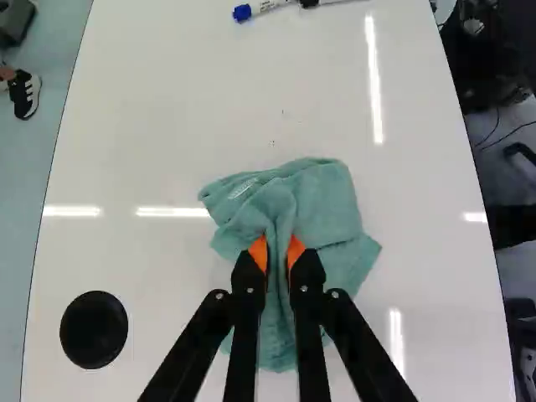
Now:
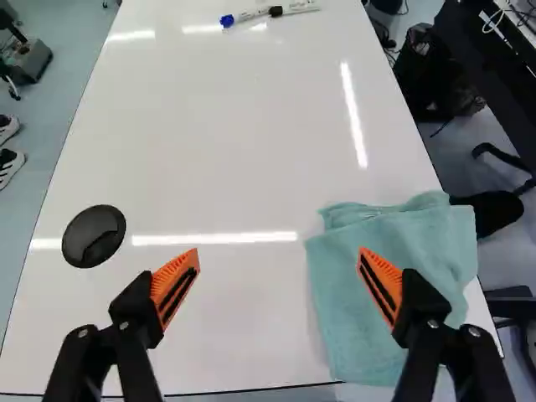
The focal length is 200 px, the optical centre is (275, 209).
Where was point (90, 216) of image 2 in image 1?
[88, 306]
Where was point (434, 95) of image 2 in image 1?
[476, 84]
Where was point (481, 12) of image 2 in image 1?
out of view
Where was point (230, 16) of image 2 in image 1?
[246, 6]
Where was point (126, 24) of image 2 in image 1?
[107, 11]
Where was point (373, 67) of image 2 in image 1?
[435, 102]
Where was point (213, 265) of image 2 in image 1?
hidden
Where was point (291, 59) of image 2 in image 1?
[328, 83]
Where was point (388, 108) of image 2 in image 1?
[449, 170]
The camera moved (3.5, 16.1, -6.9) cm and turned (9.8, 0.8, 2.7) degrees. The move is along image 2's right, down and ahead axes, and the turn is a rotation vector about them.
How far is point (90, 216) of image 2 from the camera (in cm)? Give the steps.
Match in image 1: (88, 306)
Lens distortion: small
Without the rotation = (88, 306) rotated by (-9.8, -0.8, -2.7) degrees = (67, 365)
Parallax in y = 365 − 216 = 149 px
Pixels from centre = 365 − 209 = 156 px
Depth = (focal length × move down − pixels from centre × move ahead) / parallax = (200 × 16.1 − 156 × (-6.9)) / 149 = (3220 − (-1076.4)) / 149 = 4296.4 / 149 = 28.8 cm
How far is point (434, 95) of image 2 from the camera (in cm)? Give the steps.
Match in image 1: (476, 84)
Lens distortion: too large to triangulate
Estimated depth ≈ 122.7 cm
